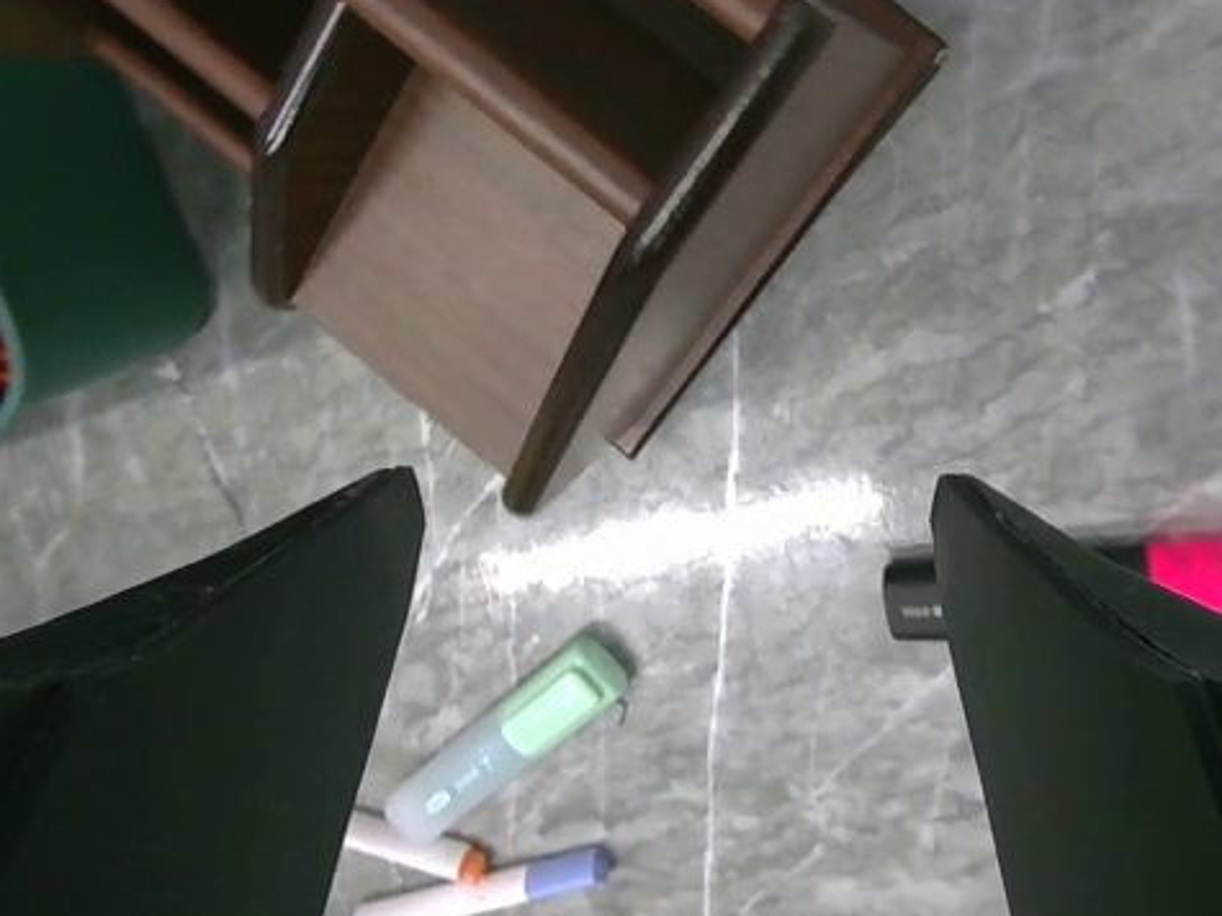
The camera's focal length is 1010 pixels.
Input: Looking at the mint highlighter at (580, 680), how wide is it?
a) 0.012m
b) 0.023m
Output: b
Input: distance camera the mint highlighter at (580, 680)
a) 0.166m
b) 0.329m
c) 0.652m
d) 0.084m
Output: b
